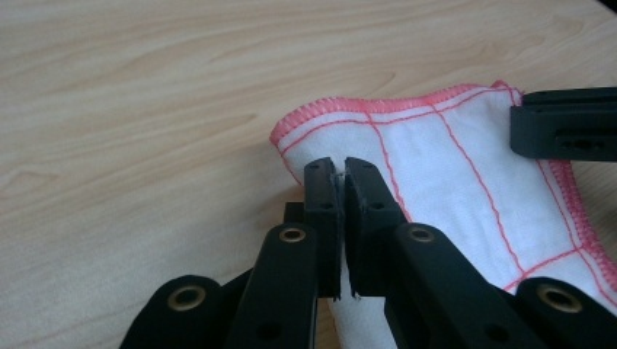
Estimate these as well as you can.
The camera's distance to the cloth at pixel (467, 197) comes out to 0.14 meters.
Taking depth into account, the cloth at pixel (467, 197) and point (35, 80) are 0.21 meters apart.
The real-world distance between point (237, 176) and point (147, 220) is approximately 0.04 meters.
